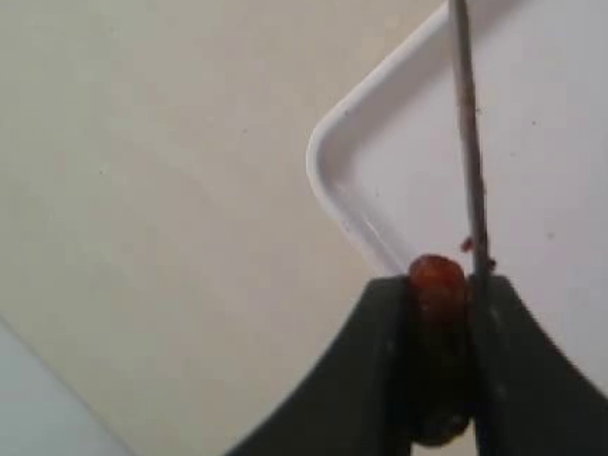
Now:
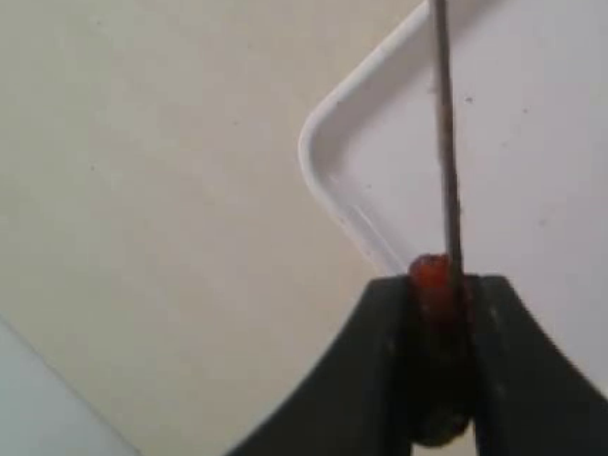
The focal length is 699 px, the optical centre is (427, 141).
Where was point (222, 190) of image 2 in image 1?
[229, 196]
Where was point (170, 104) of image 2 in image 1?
[179, 110]
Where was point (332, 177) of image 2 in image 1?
[339, 185]
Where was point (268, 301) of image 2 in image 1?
[272, 308]
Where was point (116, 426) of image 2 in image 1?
[115, 432]
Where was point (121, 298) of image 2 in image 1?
[125, 303]
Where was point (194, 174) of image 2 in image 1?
[201, 180]
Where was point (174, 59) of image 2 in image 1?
[185, 65]
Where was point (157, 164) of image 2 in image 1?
[165, 169]
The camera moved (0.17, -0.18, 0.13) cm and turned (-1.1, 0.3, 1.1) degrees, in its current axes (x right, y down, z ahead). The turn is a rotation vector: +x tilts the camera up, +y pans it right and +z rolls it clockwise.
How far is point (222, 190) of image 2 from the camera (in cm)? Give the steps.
Same point in image 1: (229, 196)
Lens distortion: small
With the camera's turn undone = (229, 196) rotated by (1.1, -0.3, -1.1) degrees = (226, 186)
Disparity in x = 226 - 222 = 4 px, too small to triangulate
Depth ~ 36.0 cm
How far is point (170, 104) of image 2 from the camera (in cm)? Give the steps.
Same point in image 1: (179, 110)
Lens distortion: small
With the camera's turn undone = (179, 110) rotated by (1.1, -0.3, -1.1) degrees = (174, 101)
Disparity in x = 174 - 170 = 4 px, too small to triangulate
Depth ~ 35.6 cm
